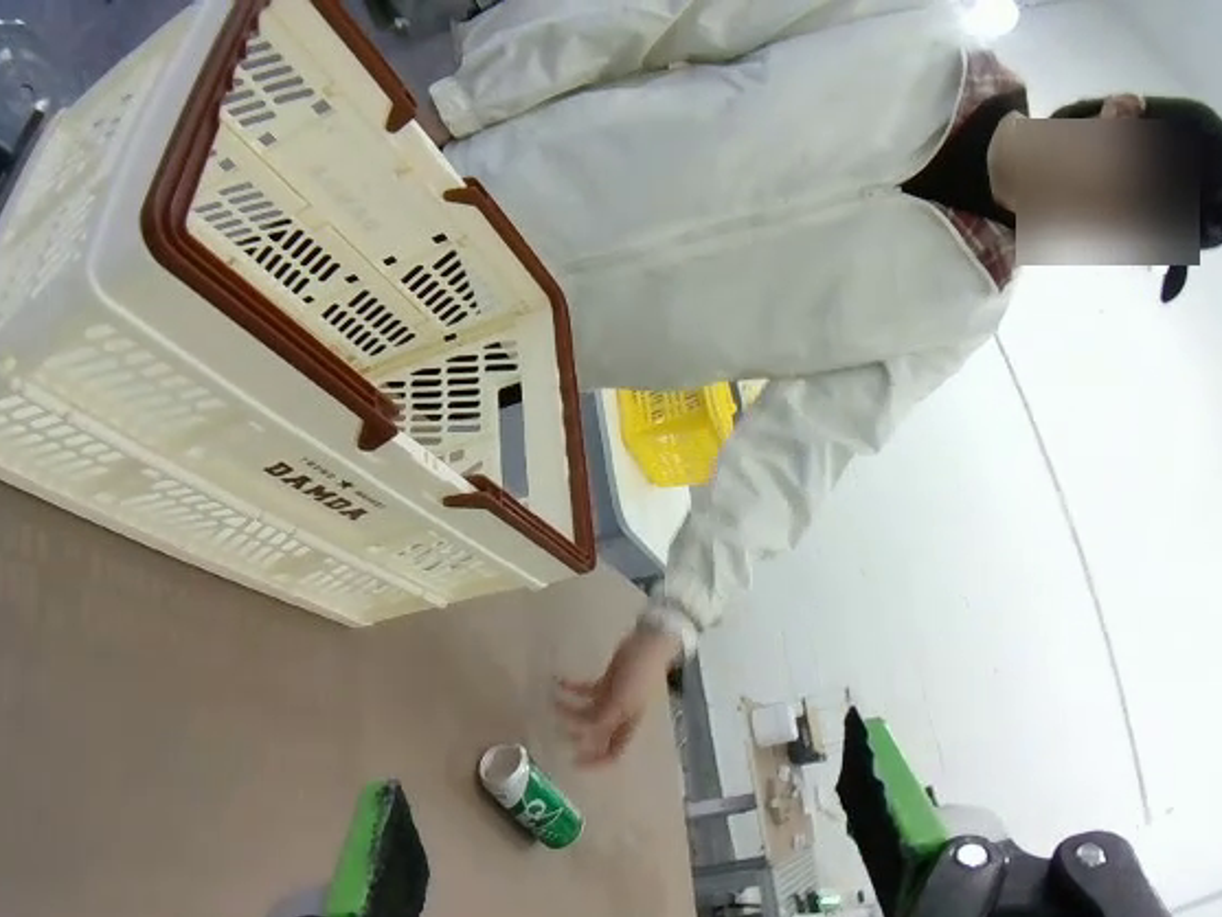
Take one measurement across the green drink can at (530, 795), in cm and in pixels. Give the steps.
True size ~ 5.1 cm
Endpoints: (511, 813), (550, 778)
Apparent size = sqrt((550 - 511)**2 + (813 - 778)**2) = 52 px
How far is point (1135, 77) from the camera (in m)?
3.84
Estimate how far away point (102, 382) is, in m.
0.29
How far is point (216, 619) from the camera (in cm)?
47.6
